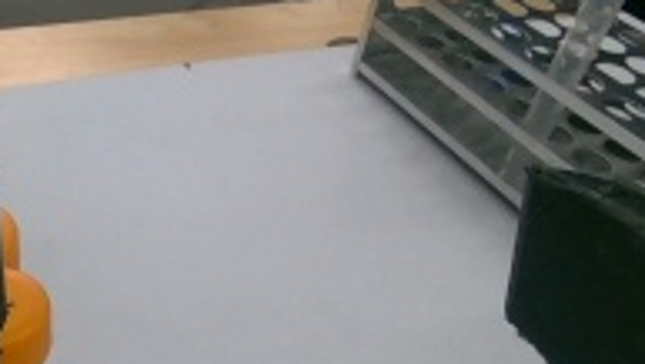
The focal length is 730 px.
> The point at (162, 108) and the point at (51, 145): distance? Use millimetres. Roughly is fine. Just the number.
71
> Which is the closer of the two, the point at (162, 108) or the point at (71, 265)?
point at (71, 265)
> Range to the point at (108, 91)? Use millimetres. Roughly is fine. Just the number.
400
